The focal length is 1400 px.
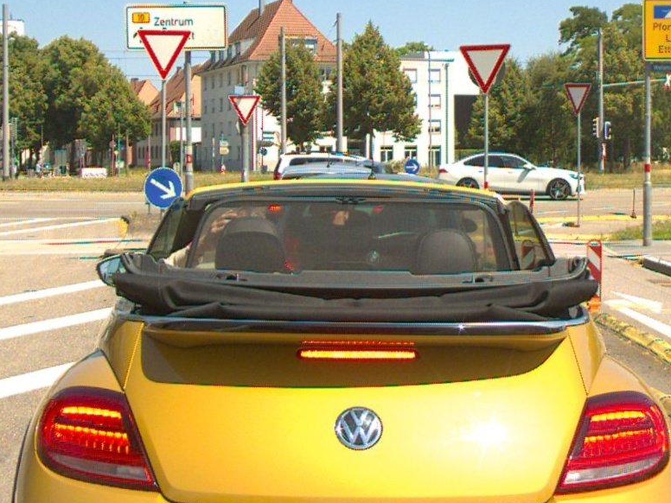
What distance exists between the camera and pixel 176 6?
25.2 m

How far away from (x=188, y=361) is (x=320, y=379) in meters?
0.35

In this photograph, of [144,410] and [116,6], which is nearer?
[144,410]

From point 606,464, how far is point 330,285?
88 centimetres

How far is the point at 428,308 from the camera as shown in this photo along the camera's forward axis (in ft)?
11.9

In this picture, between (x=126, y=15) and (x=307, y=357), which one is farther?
(x=126, y=15)

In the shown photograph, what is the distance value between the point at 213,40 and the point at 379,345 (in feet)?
73.5

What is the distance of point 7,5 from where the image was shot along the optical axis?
7009cm

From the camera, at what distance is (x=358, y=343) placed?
336cm

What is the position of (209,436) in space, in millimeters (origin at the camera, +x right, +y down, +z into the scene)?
(-294, 413, 3310)

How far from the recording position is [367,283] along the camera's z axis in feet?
12.4

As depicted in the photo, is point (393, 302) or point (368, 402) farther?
point (393, 302)

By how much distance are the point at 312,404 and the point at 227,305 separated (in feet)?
1.44

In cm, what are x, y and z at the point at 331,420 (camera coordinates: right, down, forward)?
(-1, 38, 330)

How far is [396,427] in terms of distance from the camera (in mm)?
3252

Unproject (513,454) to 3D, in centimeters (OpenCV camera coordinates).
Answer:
(42, 45, 331)

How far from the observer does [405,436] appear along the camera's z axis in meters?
3.19

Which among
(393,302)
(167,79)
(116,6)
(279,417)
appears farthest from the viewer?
(116,6)

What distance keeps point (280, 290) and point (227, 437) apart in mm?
553

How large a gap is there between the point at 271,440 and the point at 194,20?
2257 cm

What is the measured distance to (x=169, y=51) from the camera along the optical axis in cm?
2119

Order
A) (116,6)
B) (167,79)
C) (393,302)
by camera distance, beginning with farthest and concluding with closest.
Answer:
(116,6)
(167,79)
(393,302)

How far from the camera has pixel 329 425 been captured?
10.8 ft
